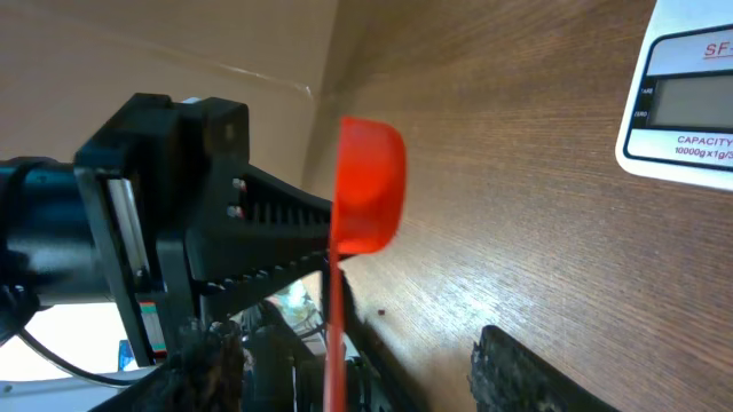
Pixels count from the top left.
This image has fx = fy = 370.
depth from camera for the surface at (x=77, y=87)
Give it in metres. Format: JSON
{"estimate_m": 0.710}
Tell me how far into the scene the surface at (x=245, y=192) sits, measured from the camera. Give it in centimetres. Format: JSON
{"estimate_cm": 16.1}
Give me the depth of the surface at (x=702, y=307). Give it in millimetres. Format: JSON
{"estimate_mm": 158}
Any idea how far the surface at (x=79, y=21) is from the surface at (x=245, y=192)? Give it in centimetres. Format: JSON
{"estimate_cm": 79.3}
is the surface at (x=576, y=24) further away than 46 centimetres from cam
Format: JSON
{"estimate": false}
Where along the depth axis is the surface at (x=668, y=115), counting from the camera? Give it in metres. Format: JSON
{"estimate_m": 0.165}
